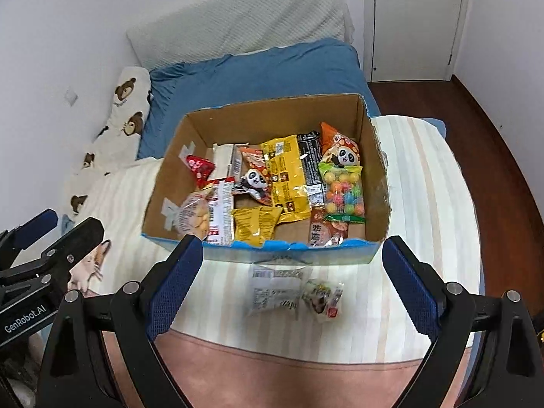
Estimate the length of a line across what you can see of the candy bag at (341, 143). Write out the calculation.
Physical size ≈ 6.3 cm
Edges: (322, 144), (356, 143)
Apparent size = sqrt((356 - 322)^2 + (144 - 143)^2) = 34 px
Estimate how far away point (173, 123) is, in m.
1.17
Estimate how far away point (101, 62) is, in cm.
103.9
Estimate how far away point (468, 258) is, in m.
0.31
